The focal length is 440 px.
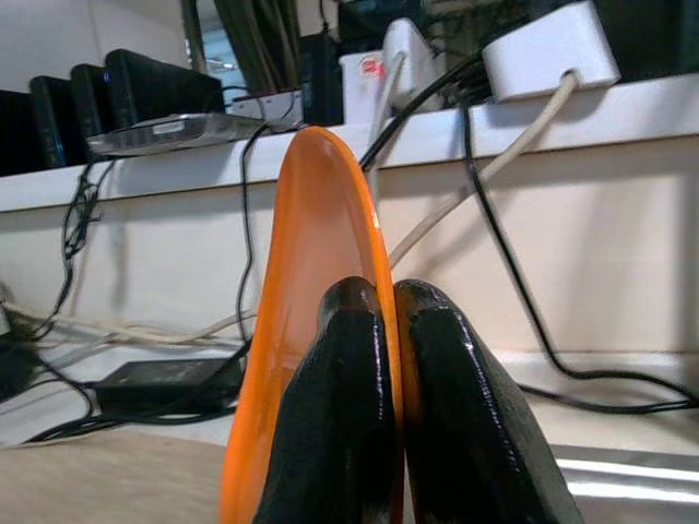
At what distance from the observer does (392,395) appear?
0.065 meters

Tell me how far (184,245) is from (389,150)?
0.235m

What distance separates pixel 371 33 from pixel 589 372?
13.08 inches

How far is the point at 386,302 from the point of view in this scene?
86mm

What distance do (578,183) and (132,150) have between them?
0.363m

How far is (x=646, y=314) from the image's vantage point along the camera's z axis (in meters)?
0.338

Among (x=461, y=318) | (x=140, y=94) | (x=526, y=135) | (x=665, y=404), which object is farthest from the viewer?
(x=140, y=94)

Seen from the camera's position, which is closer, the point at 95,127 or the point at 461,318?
the point at 461,318

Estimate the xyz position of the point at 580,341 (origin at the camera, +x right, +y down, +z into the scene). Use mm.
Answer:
(188, 69, 354)

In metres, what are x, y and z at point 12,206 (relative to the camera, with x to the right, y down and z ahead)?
(-0.367, -0.054, 0.471)

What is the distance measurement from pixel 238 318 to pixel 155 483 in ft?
0.478

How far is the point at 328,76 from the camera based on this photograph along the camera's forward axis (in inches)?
16.19

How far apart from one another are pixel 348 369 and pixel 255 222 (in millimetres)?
360

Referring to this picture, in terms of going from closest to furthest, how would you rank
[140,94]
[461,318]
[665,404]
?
[461,318] → [665,404] → [140,94]

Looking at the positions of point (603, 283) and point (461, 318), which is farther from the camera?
point (603, 283)

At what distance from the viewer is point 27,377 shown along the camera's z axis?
0.501 meters

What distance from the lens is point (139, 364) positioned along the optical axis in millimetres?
453

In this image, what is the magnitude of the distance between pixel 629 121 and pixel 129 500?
1.381ft

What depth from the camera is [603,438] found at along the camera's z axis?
1.004 feet

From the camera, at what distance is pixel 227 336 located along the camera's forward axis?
0.432 m

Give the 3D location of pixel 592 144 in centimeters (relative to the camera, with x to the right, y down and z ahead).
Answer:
(16.4, -7.6, 29.3)

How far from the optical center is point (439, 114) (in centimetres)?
31.7

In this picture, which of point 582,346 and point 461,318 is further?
point 582,346
